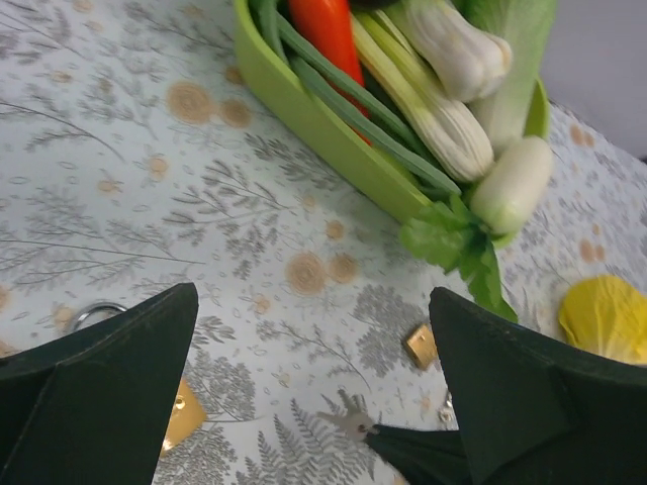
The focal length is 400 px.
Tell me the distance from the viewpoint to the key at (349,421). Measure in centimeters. 36.2 cm.
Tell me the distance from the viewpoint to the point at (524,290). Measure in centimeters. 51.9 cm.
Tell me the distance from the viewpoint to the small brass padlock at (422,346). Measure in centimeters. 40.4 cm.
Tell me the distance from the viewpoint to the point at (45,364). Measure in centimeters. 7.4 cm.
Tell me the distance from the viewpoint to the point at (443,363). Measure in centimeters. 13.2 cm.
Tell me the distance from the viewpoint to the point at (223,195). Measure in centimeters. 34.2 cm.
